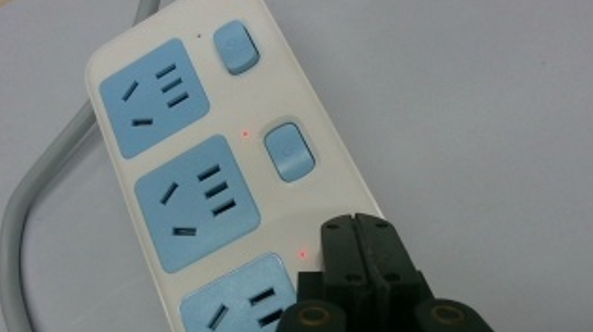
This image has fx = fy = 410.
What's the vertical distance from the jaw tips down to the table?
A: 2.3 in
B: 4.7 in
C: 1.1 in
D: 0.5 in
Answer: C: 1.1 in
